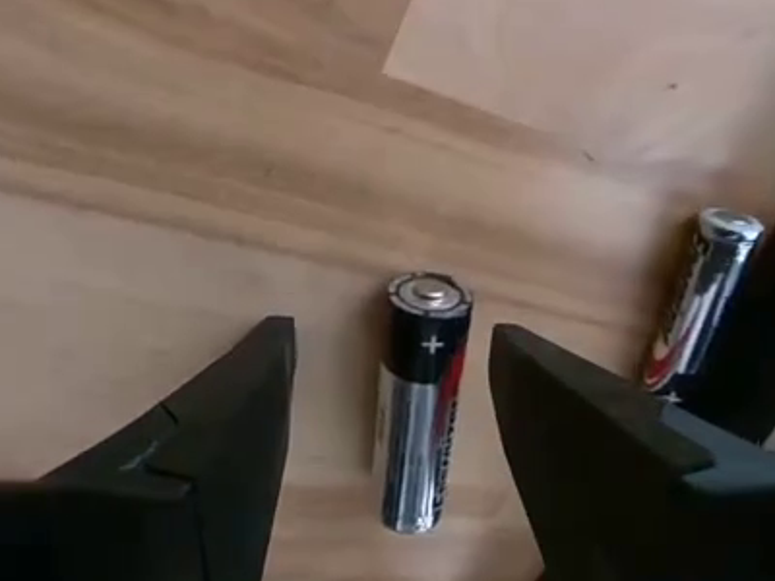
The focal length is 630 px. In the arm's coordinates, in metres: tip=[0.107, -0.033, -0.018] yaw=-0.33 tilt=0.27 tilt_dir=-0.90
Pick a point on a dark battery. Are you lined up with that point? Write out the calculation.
Dark battery: pixel (421, 401)
Where the gripper would land: (393, 352)
Gap right in the picture ≈ 0.003 m
Gap up in the picture ≈ -0.006 m
Picture right, in the arm's axes = (cos(yaw), sin(yaw)) = (cos(-0.33), sin(-0.33)) = (0.946, -0.324)
Picture up, in the arm's axes = (-sin(yaw), cos(yaw)) = (0.324, 0.946)
Move = gap right × picture right + gap up × picture up = 0.003 × (0.946, -0.324) + (-0.006) × (0.324, 0.946) = (0.001, -0.007) m
New position = tip + move = (0.107, -0.033) + (0.001, -0.007) = (0.108, -0.040) m
Distance to move = √(0.001² + (-0.007)²) = 0.007 m
Lined up (within 0.02 m)? 0.007 < 0.02, so yes
